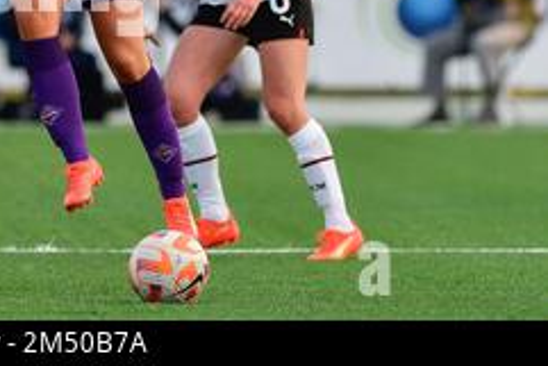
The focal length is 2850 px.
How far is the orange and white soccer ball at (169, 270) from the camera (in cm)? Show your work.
Opposite edges: (128, 265), (210, 265)
True size: about 30.3 cm
Size in the image = 210 - 128 = 82 px
Distance from the camera = focal length * true size / size in the image = 2850 * 30.3 / 82 = 1053.1 cm
